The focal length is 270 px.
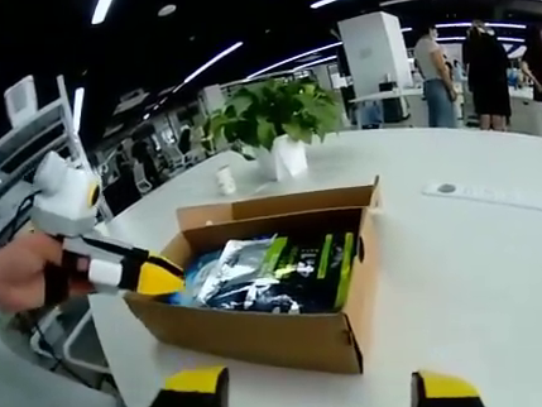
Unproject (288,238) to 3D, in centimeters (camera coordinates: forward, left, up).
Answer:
(31.1, -2.1, -4.1)

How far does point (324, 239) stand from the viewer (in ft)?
0.94

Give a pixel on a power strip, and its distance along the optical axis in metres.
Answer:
(497, 199), 0.344 metres

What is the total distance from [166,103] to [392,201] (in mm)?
6493

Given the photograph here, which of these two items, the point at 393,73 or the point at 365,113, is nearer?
the point at 365,113

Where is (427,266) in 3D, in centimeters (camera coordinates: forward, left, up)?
(27.9, -19.1, -7.3)

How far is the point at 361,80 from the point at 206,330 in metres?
5.88

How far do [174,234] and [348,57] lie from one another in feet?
18.76

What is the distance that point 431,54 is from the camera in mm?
2007

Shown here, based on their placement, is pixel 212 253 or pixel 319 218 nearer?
pixel 319 218

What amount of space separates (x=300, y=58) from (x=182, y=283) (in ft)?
21.62

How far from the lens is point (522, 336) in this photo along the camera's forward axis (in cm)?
13.7

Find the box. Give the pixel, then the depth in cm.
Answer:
[282,340], 19.8 cm

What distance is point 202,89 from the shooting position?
602.4cm

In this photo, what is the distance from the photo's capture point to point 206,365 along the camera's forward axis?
0.26m

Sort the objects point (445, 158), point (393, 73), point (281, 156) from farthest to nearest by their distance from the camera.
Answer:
point (393, 73), point (281, 156), point (445, 158)

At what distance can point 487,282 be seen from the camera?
0.21 metres

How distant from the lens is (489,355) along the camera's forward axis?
14.3 cm

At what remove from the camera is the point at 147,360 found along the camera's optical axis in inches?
11.54
